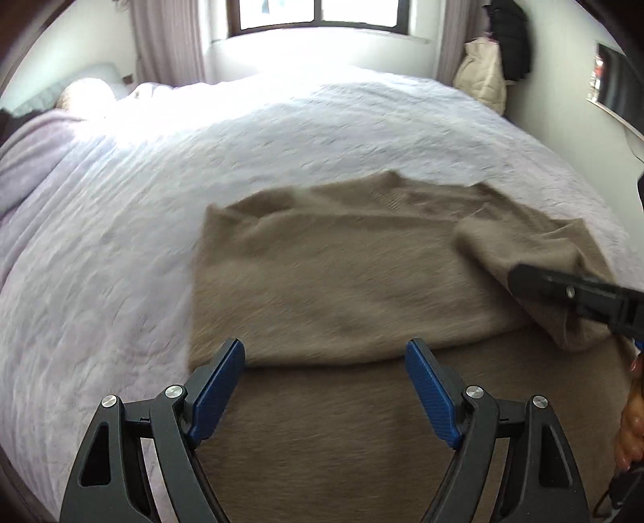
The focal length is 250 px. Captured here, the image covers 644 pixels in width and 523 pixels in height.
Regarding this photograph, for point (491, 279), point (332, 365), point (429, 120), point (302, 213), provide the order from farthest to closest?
point (429, 120), point (302, 213), point (491, 279), point (332, 365)

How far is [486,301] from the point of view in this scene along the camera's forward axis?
0.145 m

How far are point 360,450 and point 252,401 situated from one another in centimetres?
5.8

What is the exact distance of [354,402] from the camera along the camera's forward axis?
0.108m

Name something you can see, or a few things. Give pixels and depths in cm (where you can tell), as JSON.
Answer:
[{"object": "window", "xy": [322, 12]}, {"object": "white bedspread", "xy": [120, 225], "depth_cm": 22.7}, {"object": "tan knit sweater", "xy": [342, 281], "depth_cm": 16.1}, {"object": "sleeve", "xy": [523, 257]}]

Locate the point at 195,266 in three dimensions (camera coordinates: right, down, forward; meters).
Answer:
(-0.096, -0.005, 0.168)

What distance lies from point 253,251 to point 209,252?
0.035 meters

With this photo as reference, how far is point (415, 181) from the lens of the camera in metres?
0.244

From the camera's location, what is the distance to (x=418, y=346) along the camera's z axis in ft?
0.326

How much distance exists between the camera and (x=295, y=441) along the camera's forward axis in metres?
0.095

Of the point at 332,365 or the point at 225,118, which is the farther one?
the point at 225,118

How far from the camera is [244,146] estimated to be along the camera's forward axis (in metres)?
0.326

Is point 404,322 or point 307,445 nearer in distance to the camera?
point 307,445

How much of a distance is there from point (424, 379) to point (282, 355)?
2.84 inches

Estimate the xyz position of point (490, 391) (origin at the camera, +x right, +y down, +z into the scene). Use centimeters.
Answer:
(9.4, 6.7, 10.6)

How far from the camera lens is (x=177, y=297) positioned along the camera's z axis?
0.537 ft

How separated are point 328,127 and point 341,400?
0.386 m

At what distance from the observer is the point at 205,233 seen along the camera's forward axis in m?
0.190
